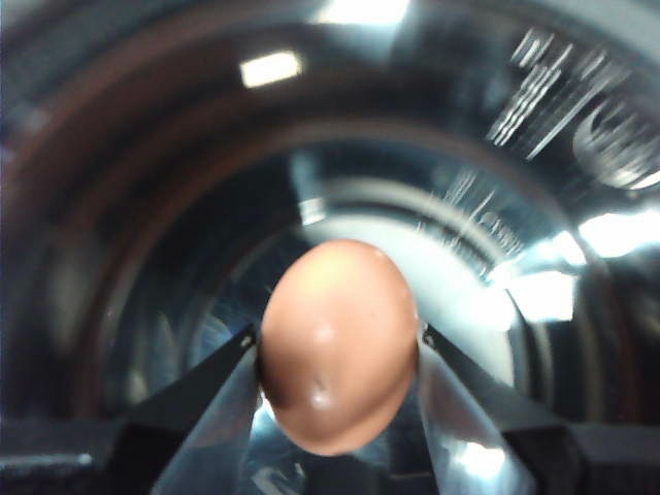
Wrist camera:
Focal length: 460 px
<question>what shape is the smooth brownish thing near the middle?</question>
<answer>oval, like an egg</answer>
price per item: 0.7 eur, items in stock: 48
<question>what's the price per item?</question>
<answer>each item costs 0.7 eur.</answer>
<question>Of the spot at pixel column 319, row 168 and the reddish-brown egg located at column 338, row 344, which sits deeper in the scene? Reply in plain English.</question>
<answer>the spot at pixel column 319, row 168</answer>
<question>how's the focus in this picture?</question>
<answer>it's quite soft and blurry, especially in the background.</answer>
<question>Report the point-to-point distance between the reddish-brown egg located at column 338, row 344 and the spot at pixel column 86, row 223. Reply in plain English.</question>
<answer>It's about 10.5 centimetres.</answer>
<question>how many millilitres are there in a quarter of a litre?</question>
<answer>a quarter of a litre is 250 millilitres.</answer>
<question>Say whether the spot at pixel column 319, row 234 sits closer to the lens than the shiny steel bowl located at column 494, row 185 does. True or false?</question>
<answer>false</answer>
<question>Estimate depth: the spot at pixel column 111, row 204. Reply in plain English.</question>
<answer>Roughly 16.4 centimetres from the viewpoint.</answer>
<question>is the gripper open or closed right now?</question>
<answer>closed on something</answer>
